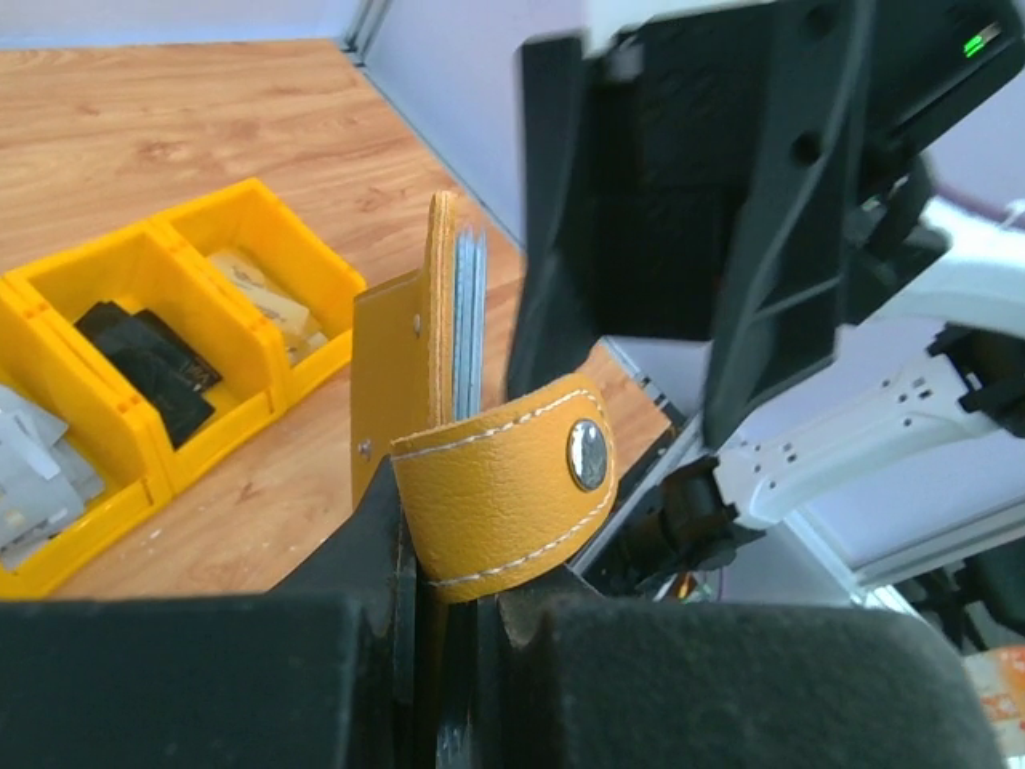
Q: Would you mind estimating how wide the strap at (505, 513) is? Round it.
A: 2 cm
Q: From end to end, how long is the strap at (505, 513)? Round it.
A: 3 cm
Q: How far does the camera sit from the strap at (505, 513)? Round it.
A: 8 cm
